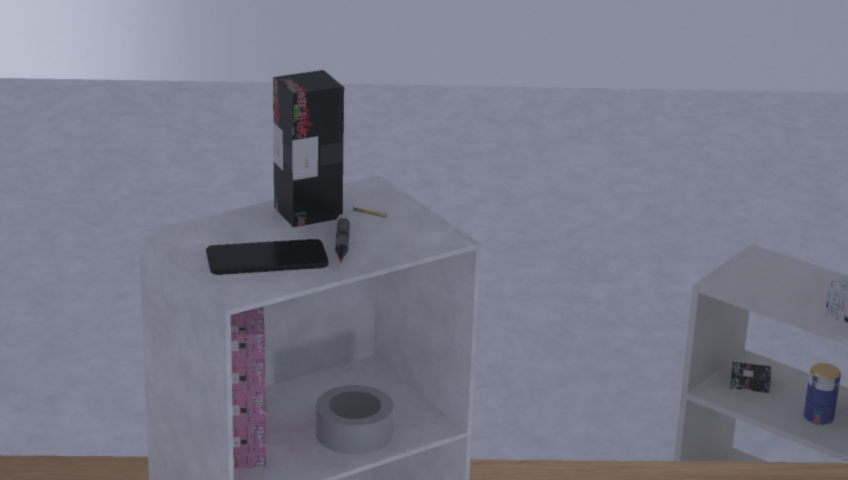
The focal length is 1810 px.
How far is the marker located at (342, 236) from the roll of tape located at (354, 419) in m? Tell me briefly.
Best guess: 0.28 m.
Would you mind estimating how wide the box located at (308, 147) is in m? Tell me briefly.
Around 0.10 m, I'd say.
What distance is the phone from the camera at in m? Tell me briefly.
About 2.42 m from the camera.
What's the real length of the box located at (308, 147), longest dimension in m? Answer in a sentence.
It's 0.21 m long.
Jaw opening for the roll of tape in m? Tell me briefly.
Somewhere near 0.11 m.
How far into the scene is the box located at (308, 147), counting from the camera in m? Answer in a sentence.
I'd say 2.48 m.
